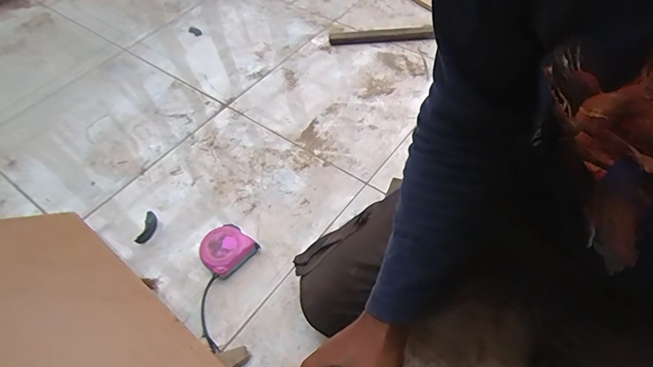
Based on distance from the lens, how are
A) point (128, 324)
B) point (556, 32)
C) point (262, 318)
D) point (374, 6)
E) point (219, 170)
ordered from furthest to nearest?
point (374, 6) → point (219, 170) → point (262, 318) → point (128, 324) → point (556, 32)

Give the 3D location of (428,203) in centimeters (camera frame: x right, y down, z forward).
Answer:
(8.9, 1.7, 35.5)

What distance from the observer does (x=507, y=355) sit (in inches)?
23.10

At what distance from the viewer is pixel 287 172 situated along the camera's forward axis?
0.842 m

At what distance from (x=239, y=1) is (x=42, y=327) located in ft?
3.281

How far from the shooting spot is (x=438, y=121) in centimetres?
34.3

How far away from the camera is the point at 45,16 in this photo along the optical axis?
51.71 inches

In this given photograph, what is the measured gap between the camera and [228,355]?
633 mm

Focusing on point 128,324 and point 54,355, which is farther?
point 128,324

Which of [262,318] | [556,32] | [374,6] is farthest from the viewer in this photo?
[374,6]

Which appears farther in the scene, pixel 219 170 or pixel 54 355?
pixel 219 170

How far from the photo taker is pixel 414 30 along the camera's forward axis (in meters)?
1.049

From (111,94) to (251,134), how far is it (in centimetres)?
37.4

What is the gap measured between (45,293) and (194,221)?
0.803 ft

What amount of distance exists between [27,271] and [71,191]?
288 mm

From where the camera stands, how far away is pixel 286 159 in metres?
0.862

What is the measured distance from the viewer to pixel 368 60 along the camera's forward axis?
1014mm

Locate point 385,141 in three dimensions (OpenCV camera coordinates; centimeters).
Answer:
(12.5, -8.8, 85.7)

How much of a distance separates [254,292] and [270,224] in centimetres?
12.9

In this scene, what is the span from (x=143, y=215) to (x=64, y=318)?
0.264 m

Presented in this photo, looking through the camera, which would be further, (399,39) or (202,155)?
(399,39)

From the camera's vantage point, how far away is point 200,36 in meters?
1.178

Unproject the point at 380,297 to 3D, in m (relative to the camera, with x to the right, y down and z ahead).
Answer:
(0.048, 0.099, 0.363)
